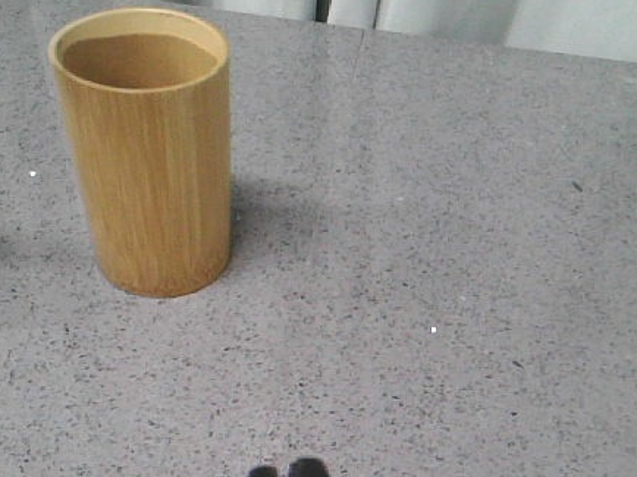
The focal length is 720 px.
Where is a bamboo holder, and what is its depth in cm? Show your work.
Location: (140, 72)
Opposite edges: (74, 153), (228, 150)
Apparent size = √((228 - 74)² + (153 - 150)²) = 154 px
True size ≈ 7.5 cm
Depth = focal length · true size / apparent size = 720 · 7.5 / 154 = 35.1 cm
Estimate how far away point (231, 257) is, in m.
0.432
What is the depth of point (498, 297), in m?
0.421
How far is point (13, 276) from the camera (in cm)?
41.2
